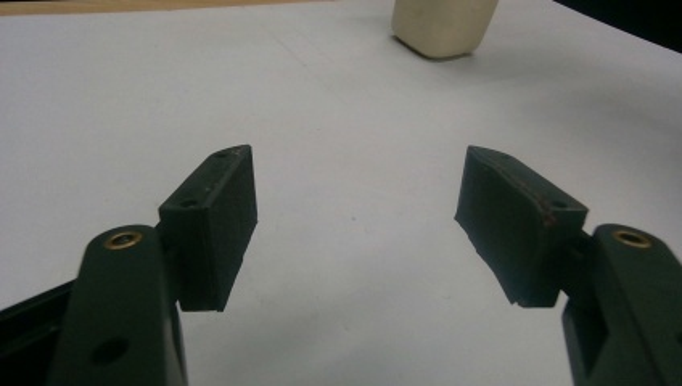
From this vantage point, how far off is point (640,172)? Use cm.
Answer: 27.0 cm
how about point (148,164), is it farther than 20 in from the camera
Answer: no
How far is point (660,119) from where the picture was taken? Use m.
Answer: 0.338 m
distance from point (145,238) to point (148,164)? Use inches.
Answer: 6.0 in
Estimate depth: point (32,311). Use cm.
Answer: 6.4 cm
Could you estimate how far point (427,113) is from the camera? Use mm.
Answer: 288 mm
